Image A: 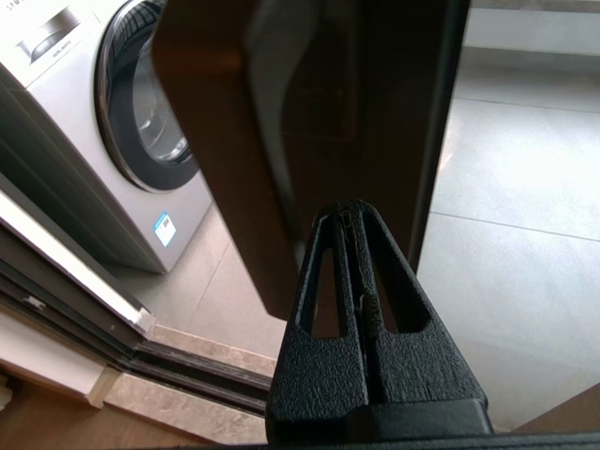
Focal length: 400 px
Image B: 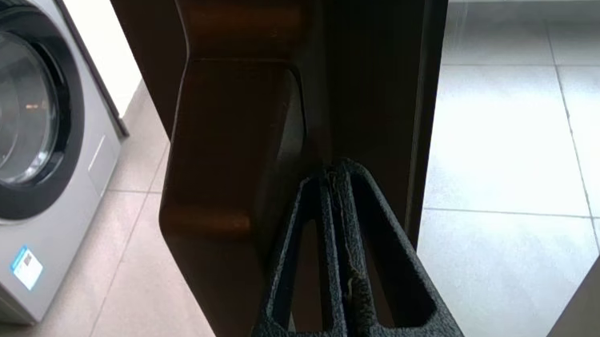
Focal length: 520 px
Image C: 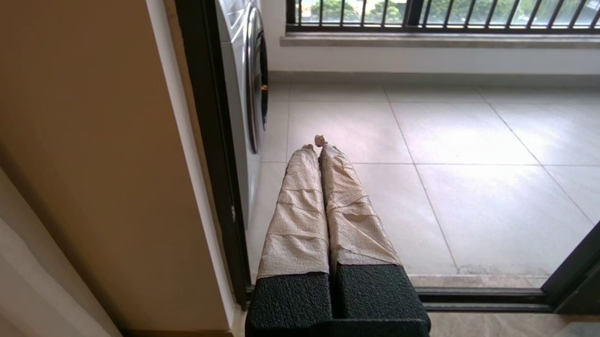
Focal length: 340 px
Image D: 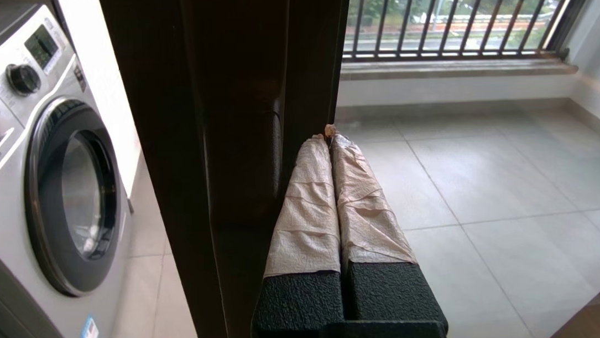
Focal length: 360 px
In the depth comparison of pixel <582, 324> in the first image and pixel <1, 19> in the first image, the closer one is pixel <1, 19> in the first image.
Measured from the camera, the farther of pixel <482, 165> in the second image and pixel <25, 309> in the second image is pixel <482, 165> in the second image.
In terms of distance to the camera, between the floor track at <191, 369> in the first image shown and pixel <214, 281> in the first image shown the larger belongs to pixel <214, 281> in the first image shown.
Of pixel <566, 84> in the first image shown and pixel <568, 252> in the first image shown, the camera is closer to pixel <568, 252> in the first image shown.
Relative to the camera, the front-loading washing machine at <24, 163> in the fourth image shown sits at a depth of 63.6 centimetres.
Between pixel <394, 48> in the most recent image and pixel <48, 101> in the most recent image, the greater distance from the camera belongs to pixel <394, 48> in the most recent image.
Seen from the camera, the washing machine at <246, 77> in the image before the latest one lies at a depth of 93.0 centimetres.
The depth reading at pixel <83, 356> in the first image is 99.8 centimetres.
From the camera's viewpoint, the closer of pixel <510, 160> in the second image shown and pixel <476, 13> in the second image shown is pixel <510, 160> in the second image shown.
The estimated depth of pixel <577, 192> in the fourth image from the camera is 175.9 centimetres.
